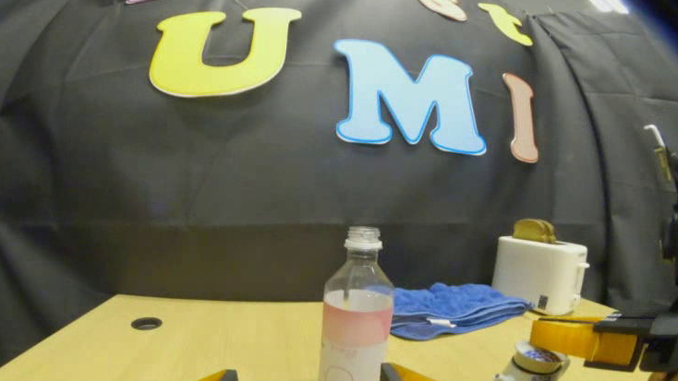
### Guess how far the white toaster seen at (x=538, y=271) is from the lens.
518 mm

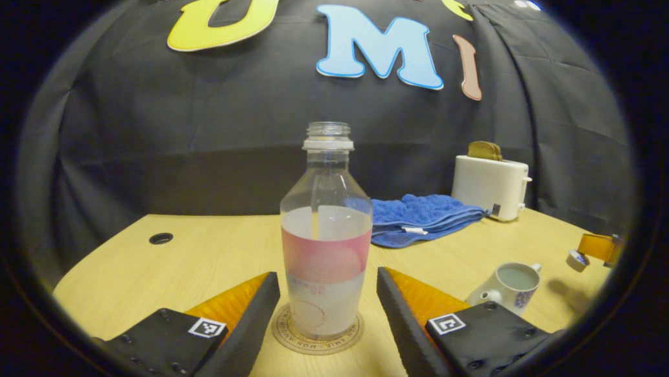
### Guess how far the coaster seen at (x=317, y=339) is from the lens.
137 mm

